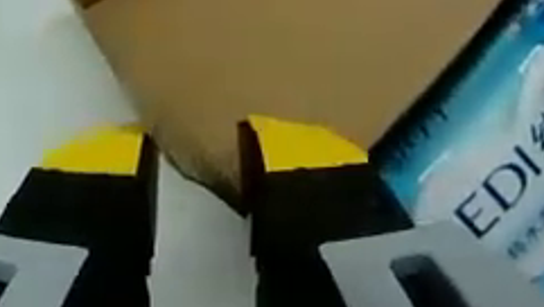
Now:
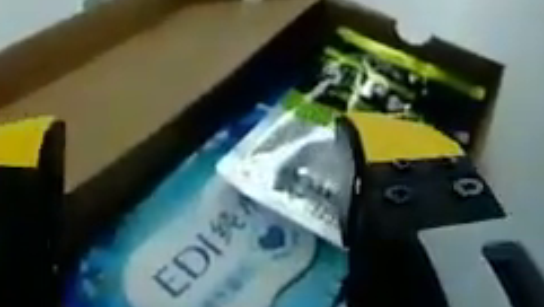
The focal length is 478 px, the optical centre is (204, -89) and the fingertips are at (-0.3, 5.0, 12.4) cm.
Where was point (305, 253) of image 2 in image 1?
out of view
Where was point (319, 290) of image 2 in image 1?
out of view
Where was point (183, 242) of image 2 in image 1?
[498, 159]
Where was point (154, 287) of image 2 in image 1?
[458, 225]
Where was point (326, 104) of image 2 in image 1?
out of view
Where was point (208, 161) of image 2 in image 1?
[532, 33]
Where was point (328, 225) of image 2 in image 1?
out of view
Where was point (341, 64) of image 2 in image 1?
out of view
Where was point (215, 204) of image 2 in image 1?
[538, 101]
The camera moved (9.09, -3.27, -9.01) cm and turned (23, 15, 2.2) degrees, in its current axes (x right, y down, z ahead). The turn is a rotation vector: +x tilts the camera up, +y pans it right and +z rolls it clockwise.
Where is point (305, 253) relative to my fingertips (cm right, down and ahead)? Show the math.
In image 1: out of view, so can't triangulate
Estimated depth ~ 19.4 cm
Right of the camera ~ 5.2 cm
Down from the camera ~ 17.5 cm
From the fingertips = (right, down, depth) - fingertips = (5.2, 17.5, 19.4) - (-0.3, 5.0, 12.4) = (5.5, 12.5, 7.0) cm
Would the fingertips close on that exact spot? no
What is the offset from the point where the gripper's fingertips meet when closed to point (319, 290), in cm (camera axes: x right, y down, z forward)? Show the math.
In image 1: out of view, so can't triangulate
Estimated depth ~ 17.8 cm
Right of the camera ~ 5.8 cm
Down from the camera ~ 19.0 cm
From the fingertips = (right, down, depth) - fingertips = (5.8, 19.0, 17.8) - (-0.3, 5.0, 12.4) = (6.1, 14.0, 5.4) cm
Would the fingertips close on that exact spot? no
